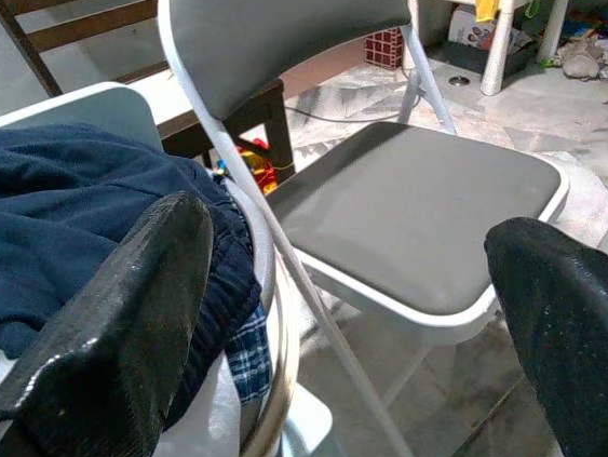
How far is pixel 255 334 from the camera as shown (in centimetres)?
27.7

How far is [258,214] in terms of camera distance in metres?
0.37

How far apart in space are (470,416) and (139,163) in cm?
76.7

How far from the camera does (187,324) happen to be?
86mm

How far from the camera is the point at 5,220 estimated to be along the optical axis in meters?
0.24

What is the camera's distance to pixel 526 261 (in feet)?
0.27

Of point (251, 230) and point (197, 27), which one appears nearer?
point (251, 230)

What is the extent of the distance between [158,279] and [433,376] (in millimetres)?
893

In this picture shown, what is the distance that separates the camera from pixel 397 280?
0.52 metres

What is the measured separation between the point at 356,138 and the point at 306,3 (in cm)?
26.0

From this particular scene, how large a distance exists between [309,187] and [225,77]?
0.23 metres

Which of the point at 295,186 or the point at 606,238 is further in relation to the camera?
the point at 606,238

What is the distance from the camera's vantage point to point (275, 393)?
1.159 feet

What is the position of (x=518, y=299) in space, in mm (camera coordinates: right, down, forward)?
(43, 14, 87)

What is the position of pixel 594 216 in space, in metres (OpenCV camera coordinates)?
(0.755, -0.031, 1.107)

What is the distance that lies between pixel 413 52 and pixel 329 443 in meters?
0.64

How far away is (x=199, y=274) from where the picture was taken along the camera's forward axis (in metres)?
0.09

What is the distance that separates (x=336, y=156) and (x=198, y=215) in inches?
27.18

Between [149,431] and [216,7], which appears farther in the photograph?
[216,7]

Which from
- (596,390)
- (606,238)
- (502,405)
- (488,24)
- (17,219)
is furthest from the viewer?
(488,24)

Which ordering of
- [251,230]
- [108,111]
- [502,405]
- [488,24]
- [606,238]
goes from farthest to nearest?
[488,24] → [606,238] → [502,405] → [108,111] → [251,230]

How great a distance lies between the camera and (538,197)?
60.9 centimetres

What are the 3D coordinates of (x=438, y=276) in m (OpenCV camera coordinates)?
(0.162, 0.057, 0.519)
